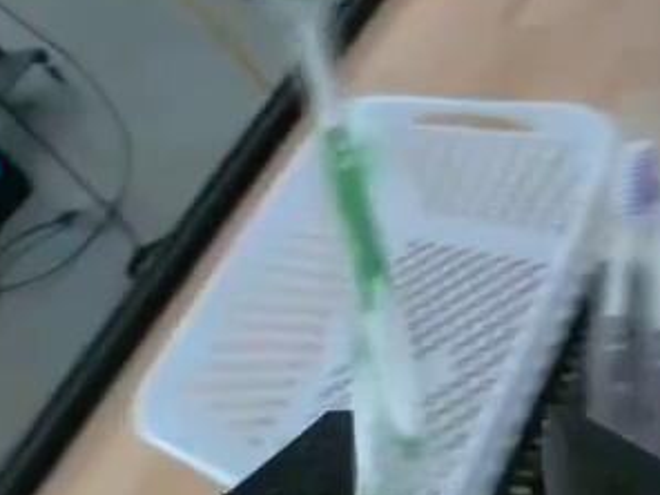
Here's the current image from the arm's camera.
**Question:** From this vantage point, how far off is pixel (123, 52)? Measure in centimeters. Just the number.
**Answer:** 285

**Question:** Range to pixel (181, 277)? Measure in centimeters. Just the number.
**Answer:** 46

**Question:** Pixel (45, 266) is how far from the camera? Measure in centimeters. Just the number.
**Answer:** 215

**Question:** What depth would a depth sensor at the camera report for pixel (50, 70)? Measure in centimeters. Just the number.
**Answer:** 303

